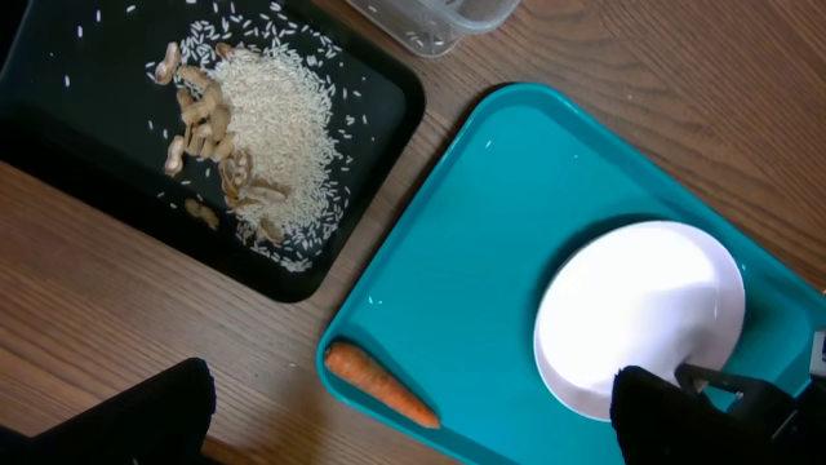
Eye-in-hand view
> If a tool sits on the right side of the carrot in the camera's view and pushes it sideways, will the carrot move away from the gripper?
yes
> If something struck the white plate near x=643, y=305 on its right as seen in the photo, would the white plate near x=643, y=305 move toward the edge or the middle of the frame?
the middle
